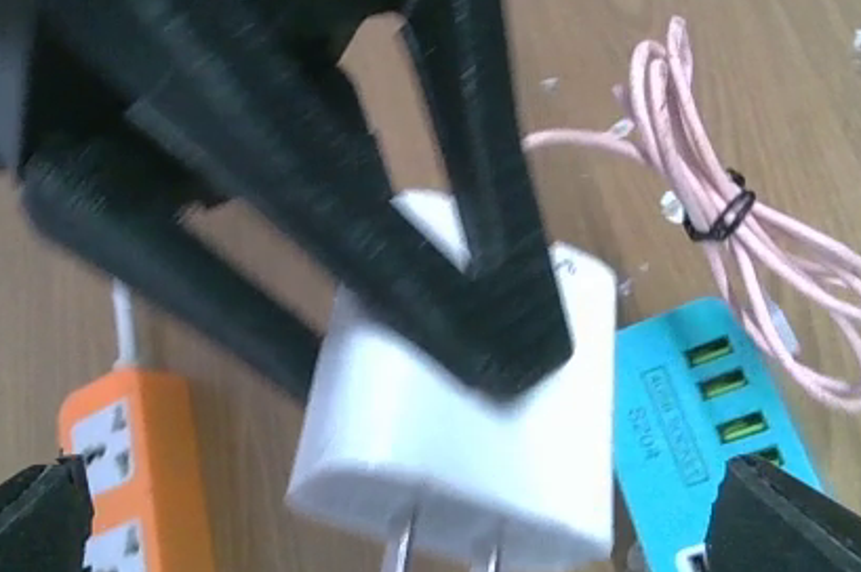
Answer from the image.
Operator: From the camera's view, which side of the white plug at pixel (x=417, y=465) faces away from the blue plastic cube socket, left or right, so a sideways reach there won't hit the blue plastic cube socket?
Robot: Left
Operator: A point further along the ray from the white plug past the blue plastic cube socket lies on which side of the blue plastic cube socket, left or right?
Robot: Right
